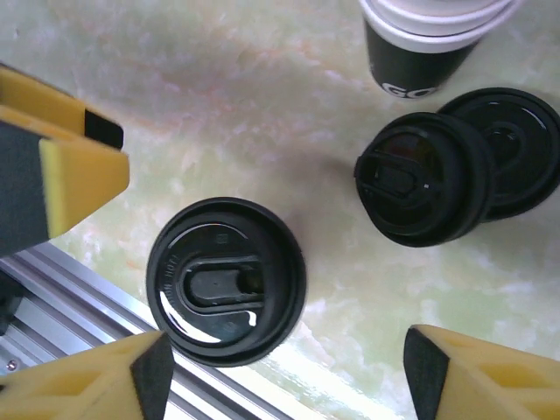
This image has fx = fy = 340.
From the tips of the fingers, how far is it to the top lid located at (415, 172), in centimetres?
15.6 cm
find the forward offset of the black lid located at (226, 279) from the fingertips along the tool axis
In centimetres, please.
6.7 cm
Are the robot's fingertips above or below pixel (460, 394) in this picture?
Above
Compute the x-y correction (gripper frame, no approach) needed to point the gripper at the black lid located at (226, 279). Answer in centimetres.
Left: 2.9 cm, down: 2.8 cm
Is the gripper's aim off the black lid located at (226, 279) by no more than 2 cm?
No
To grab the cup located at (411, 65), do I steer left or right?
Right
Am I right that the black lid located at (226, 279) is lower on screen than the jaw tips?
No
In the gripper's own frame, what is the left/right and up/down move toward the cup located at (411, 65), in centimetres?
Right: 7.8 cm, up: 6.6 cm
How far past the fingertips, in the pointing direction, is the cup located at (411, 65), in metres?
0.158 m
